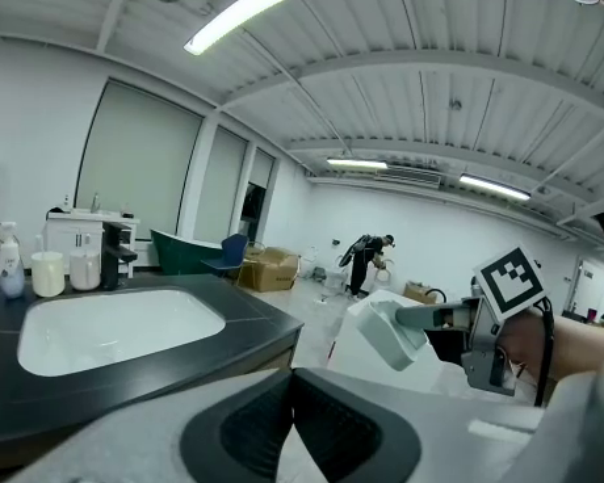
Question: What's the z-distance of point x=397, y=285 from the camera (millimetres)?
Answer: 4082

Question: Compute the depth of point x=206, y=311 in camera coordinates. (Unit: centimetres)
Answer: 45.7

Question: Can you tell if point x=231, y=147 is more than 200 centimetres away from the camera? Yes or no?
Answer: Yes

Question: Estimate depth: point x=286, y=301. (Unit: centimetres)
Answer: 279.4

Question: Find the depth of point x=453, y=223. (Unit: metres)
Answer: 3.671

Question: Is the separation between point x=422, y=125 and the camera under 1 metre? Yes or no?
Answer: No

